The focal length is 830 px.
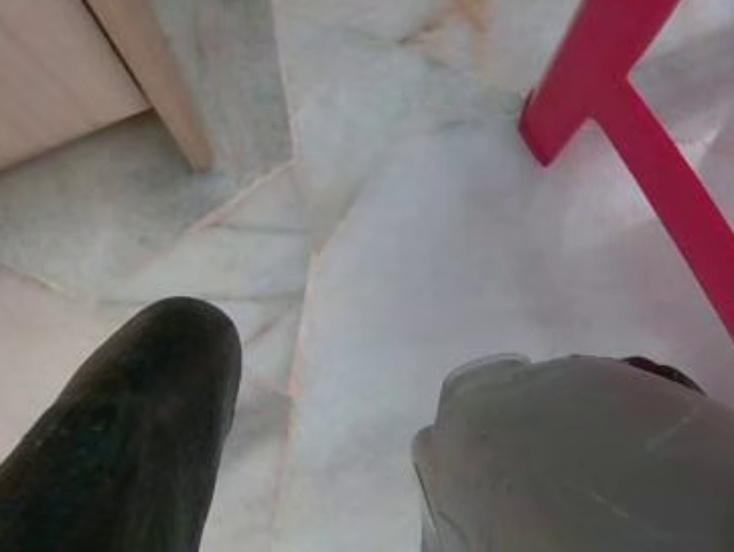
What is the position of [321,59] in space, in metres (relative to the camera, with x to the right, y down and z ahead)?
(-0.033, -0.159, 0.632)

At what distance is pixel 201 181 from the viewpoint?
1.999ft

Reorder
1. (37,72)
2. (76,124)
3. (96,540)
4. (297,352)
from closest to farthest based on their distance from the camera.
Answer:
(96,540)
(37,72)
(76,124)
(297,352)

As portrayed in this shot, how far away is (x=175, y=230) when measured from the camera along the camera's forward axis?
1.967 ft

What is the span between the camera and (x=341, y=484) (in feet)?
1.756

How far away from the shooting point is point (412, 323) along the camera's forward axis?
56.6 cm

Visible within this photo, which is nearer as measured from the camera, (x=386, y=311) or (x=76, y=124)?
(x=76, y=124)

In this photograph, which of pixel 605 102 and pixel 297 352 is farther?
pixel 297 352

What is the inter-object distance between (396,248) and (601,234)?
0.144m

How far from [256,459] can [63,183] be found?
0.245 meters

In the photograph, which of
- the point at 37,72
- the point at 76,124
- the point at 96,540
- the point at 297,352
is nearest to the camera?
the point at 96,540

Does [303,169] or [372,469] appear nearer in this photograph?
[372,469]

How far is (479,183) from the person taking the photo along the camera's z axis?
1.948 feet

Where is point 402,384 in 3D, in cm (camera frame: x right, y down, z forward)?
(2.4, 7.4, 55.3)

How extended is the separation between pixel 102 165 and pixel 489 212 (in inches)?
10.99

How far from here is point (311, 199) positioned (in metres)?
0.599

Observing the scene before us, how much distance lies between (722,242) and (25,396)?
17.88 inches

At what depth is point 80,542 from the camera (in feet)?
0.200

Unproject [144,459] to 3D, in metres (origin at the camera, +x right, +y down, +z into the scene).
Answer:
(-0.019, 0.016, 0.071)

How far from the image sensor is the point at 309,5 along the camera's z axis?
25.46 inches

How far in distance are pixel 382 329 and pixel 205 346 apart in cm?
47.6

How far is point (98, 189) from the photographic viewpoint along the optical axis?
2.012ft

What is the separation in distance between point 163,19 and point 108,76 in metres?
0.197
